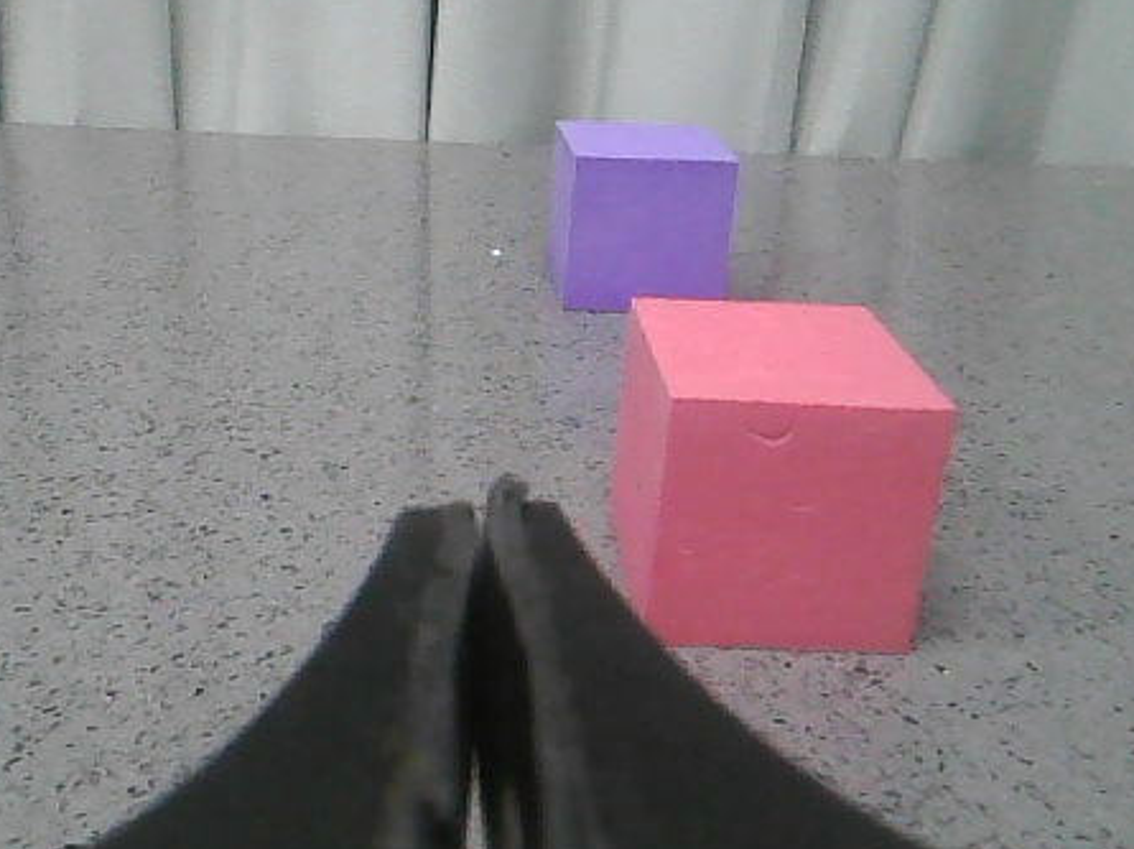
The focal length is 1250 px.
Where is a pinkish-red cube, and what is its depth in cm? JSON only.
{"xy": [783, 444], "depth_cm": 25.9}
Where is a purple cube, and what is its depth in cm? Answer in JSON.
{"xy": [640, 189], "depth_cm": 45.5}
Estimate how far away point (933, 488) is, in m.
0.26
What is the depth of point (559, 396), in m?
0.40
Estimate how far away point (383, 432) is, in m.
0.37
